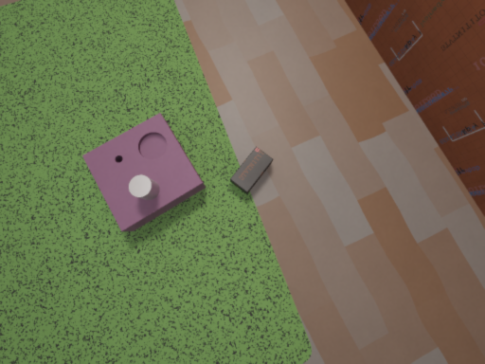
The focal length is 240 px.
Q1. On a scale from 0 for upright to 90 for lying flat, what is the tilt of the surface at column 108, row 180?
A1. ~90 deg

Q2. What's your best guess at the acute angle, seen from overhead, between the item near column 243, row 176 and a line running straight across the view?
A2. ~52 deg

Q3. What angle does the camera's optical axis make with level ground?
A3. ~79 deg

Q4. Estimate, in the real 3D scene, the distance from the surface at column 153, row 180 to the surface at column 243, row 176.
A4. ~108 mm

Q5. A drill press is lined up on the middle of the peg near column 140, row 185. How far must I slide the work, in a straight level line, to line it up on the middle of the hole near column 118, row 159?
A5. ~55 mm

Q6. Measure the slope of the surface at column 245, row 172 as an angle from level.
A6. ~0 deg

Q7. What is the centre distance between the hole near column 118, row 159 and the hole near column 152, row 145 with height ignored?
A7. ~43 mm

